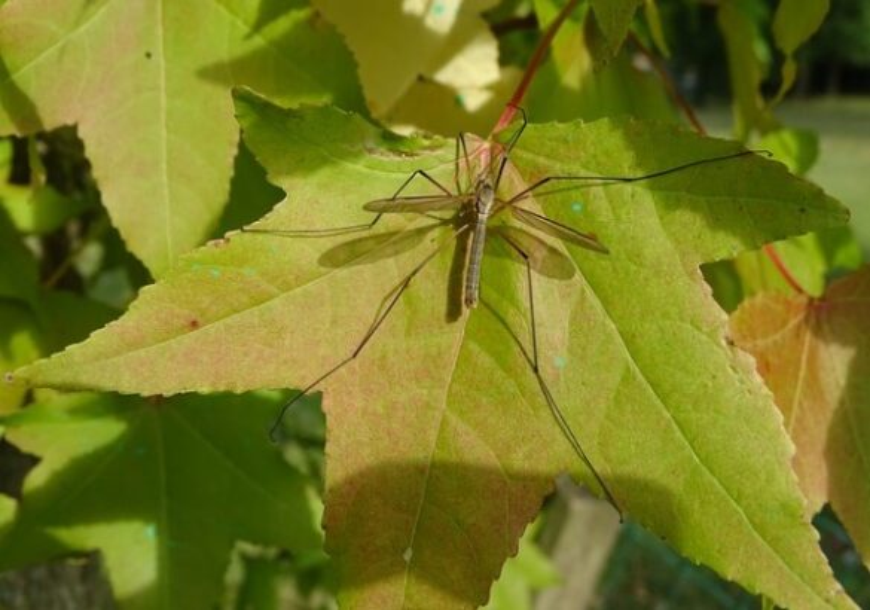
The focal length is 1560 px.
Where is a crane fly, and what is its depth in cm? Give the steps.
Pixel: (479, 229)
Opposite edges: (243, 229), (751, 153)
Size in pixels = √((751 − 243)² + (229 − 153)²) = 514 px
True size ≈ 7.0 cm
Depth = focal length × true size ÷ size in pixels = 1560 × 7.0 ÷ 514 = 21.2 cm
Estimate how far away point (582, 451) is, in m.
0.202
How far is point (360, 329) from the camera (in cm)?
20.4
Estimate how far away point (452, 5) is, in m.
0.236
